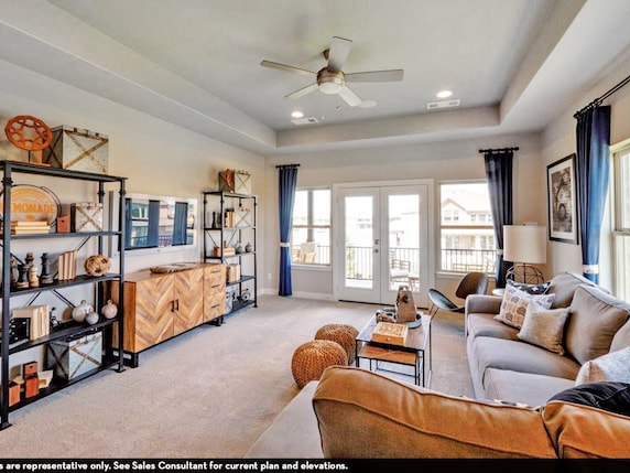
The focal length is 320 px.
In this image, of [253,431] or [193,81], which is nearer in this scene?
[253,431]

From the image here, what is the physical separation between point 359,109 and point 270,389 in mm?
3636

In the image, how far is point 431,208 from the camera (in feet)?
16.8

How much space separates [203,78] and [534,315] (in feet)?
12.8

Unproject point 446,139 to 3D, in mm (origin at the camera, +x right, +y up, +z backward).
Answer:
(2034, 1497, -4915)

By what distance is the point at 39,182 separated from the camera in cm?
277

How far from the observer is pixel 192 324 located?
3774mm

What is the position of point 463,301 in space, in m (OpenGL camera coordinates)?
(2.29, -1.00, -4.91)

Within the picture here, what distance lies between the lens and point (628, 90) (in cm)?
248

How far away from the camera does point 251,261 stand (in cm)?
584

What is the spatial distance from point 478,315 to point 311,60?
119 inches

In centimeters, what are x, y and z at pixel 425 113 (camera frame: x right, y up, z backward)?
(158, 176, -454)

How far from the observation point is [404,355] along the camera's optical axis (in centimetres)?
233

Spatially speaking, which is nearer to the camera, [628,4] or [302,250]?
[628,4]

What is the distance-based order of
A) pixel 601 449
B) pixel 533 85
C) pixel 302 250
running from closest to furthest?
pixel 601 449 < pixel 533 85 < pixel 302 250

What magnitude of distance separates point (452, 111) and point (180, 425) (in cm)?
472

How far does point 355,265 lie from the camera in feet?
18.6

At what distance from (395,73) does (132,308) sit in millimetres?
3245

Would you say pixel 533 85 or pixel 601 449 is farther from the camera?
pixel 533 85

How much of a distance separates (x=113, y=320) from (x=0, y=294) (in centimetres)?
91

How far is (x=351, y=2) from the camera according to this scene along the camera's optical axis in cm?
232

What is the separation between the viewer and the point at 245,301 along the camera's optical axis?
16.7 ft

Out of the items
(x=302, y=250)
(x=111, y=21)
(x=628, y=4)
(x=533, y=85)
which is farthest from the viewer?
(x=302, y=250)
